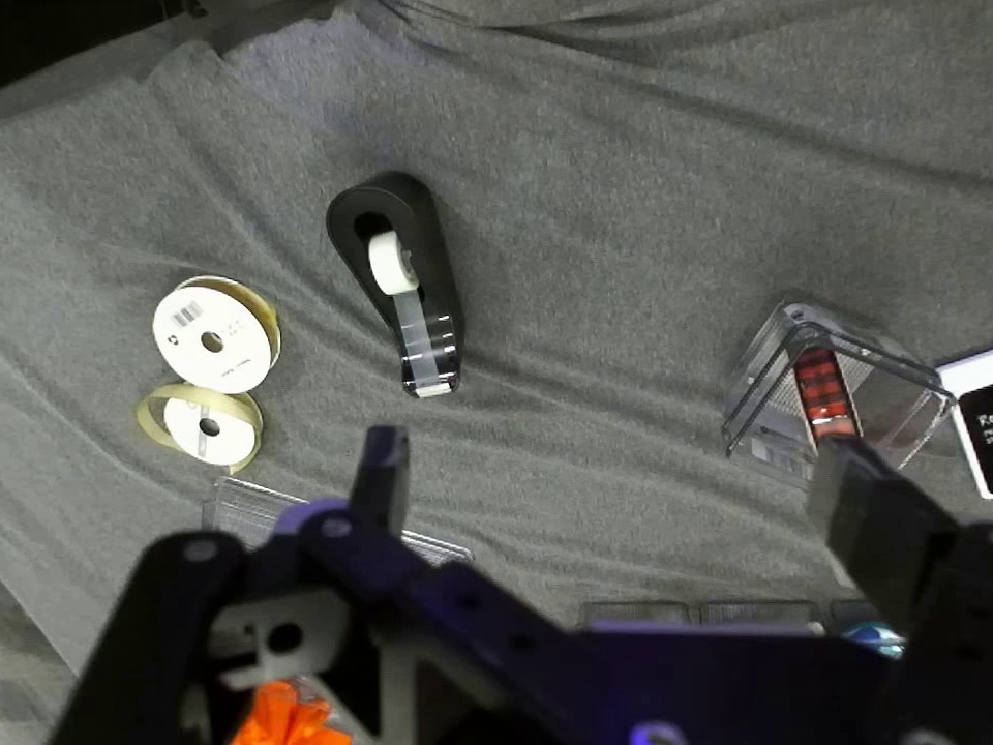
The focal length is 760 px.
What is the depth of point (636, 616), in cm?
72.5
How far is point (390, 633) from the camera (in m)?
0.093
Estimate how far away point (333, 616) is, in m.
0.112
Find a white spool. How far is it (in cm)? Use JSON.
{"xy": [390, 260], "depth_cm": 50.9}
